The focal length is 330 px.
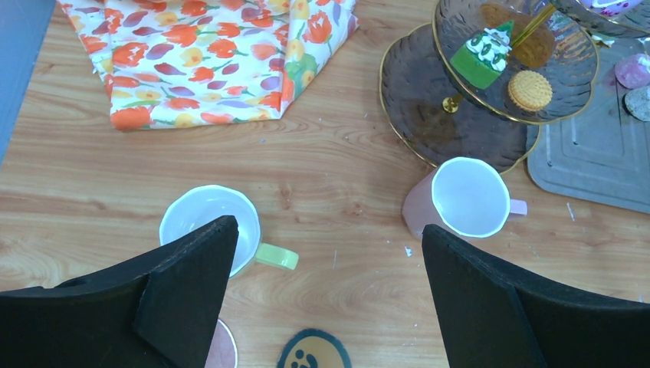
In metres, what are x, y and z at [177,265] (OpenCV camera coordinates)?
(-0.043, 0.022, 0.092)

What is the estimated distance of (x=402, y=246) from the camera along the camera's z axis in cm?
41.5

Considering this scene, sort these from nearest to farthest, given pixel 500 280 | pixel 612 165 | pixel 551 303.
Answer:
pixel 551 303, pixel 500 280, pixel 612 165

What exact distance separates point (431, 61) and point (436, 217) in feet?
0.882

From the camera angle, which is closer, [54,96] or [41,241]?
[41,241]

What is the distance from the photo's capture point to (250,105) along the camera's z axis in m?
0.424

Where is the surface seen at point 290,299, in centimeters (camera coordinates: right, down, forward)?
(-4.6, 12.8, 37.9)

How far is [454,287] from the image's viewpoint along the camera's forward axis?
11.0cm

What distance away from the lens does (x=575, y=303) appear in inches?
2.41

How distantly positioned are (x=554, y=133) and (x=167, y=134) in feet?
1.806

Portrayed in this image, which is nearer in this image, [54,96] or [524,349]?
[524,349]

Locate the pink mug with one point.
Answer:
(464,195)

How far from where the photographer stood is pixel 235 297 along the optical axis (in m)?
0.371

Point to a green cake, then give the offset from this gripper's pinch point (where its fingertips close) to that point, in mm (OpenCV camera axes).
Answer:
[484,57], offset (152, -146, 175)

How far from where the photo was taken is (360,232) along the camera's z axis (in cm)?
41.2

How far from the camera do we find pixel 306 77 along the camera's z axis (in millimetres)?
441

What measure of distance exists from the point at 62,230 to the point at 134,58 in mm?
225

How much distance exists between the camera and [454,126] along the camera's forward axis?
472mm

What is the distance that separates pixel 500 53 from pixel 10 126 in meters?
0.551
